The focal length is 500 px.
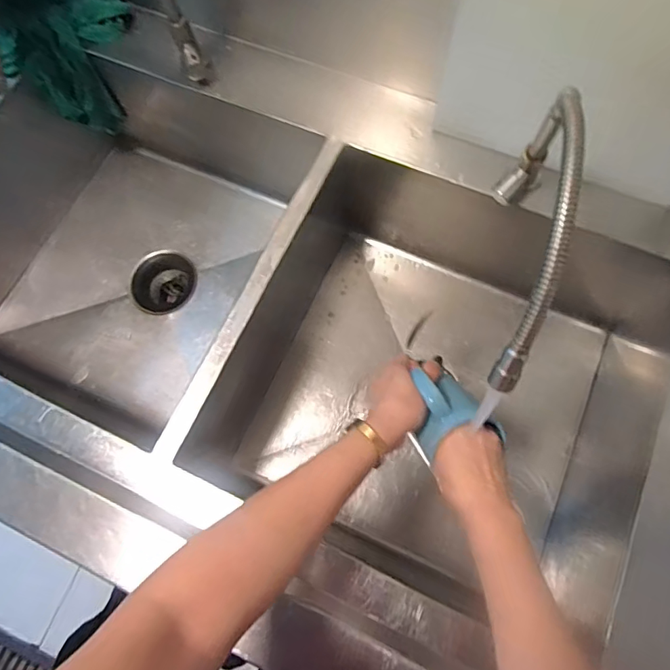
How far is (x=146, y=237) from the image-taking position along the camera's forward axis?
2.766ft

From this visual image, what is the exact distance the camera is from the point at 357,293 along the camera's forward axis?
0.820 meters

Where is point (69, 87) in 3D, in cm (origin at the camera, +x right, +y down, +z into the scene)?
(-39.5, -37.0, 73.5)

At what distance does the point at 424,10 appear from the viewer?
2.353 feet

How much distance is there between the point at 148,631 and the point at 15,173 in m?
0.717

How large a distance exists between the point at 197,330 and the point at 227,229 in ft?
0.576

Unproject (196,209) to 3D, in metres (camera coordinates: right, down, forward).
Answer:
(-0.236, -0.218, 0.851)

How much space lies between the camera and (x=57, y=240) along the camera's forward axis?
2.764 feet

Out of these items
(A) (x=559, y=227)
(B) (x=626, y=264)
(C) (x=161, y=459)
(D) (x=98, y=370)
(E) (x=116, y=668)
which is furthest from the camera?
(D) (x=98, y=370)

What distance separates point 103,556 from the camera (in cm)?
51.0

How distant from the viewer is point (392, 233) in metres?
0.794

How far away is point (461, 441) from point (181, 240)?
23.77 inches

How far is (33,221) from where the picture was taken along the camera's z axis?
802 mm

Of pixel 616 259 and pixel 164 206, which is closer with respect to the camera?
pixel 616 259

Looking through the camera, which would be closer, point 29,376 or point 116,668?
point 116,668

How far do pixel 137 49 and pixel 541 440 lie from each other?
0.827 meters

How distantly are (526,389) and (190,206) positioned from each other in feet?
2.060

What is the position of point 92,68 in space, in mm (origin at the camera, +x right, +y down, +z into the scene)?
(-363, -403, 738)

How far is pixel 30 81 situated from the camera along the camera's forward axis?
69.1 cm

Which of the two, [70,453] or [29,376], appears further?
[29,376]

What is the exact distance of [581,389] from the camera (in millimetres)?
738

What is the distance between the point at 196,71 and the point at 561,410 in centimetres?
71.0

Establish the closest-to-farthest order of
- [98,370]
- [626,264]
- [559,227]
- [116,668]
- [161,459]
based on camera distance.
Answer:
[116,668] < [559,227] < [161,459] < [626,264] < [98,370]
